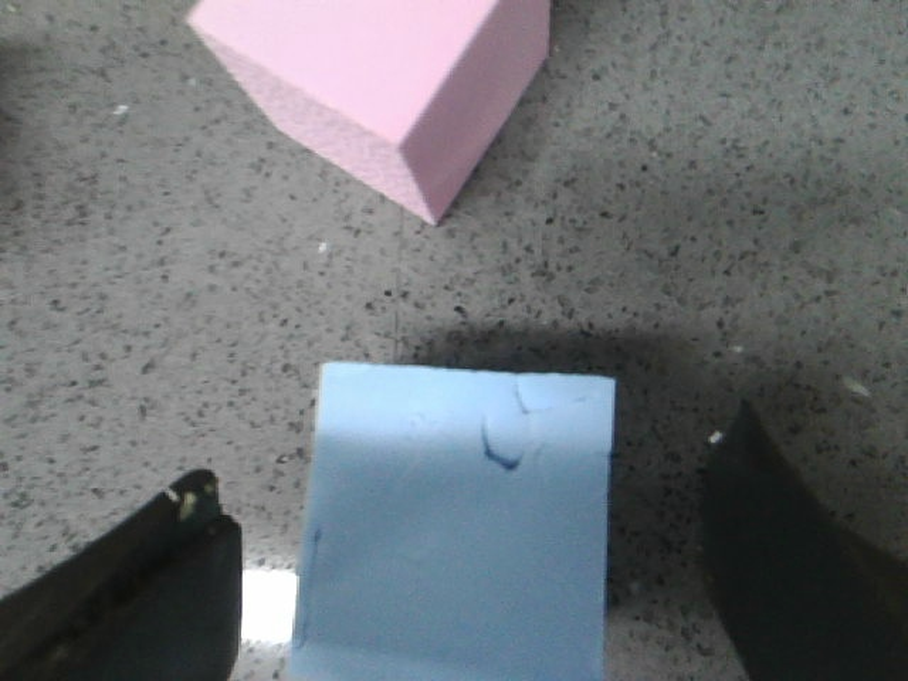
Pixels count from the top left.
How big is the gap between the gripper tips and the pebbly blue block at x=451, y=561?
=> 2.2 cm.
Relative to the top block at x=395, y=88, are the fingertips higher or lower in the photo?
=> Lower.
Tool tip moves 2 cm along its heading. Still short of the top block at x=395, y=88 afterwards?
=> Yep.
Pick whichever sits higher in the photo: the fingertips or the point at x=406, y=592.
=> The fingertips.
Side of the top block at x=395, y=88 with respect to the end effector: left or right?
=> Left.
